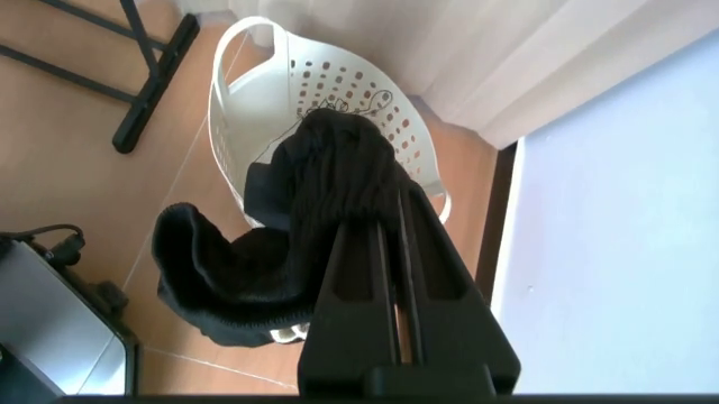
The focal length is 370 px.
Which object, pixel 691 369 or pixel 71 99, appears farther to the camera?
pixel 71 99

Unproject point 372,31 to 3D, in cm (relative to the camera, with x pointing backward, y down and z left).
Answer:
(-85.7, -40.2, -3.2)

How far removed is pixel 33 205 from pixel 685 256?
1.19 metres

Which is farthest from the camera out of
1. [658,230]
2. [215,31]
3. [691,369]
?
[215,31]

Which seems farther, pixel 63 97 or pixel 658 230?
pixel 63 97

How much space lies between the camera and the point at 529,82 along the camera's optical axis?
33.73 inches

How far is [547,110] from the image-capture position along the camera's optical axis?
2.963 ft

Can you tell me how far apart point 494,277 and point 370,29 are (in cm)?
68.2

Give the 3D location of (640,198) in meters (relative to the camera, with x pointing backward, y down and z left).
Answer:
(-0.637, -0.007, -0.498)

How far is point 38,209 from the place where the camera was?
2.465 ft

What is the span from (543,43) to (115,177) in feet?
3.18

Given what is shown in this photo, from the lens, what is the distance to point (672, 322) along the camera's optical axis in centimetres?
52.0

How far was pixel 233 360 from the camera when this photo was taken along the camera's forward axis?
0.79m

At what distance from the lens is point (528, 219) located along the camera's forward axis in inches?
35.62

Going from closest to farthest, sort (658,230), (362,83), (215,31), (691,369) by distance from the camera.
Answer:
(691,369) → (658,230) → (362,83) → (215,31)

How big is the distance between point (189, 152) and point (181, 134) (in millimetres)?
49

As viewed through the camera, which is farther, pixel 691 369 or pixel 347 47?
pixel 347 47

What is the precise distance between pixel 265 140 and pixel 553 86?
0.69 m

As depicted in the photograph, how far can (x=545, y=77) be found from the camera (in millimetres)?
831

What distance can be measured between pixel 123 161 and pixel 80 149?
90mm

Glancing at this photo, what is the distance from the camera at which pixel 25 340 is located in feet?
1.69

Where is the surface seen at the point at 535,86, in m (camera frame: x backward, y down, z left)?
(-0.872, -0.277, -0.425)

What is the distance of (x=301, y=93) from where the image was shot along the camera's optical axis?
789mm
